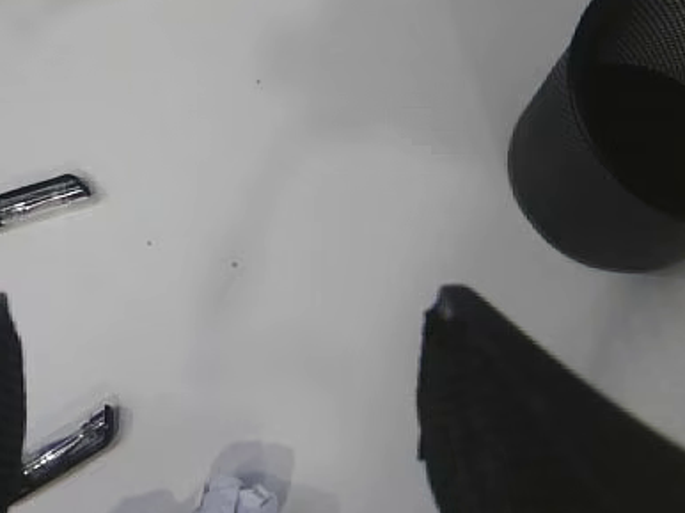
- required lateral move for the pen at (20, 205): left
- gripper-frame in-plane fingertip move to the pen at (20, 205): 3 inches to the left / 4 inches down
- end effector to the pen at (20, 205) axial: 9 inches
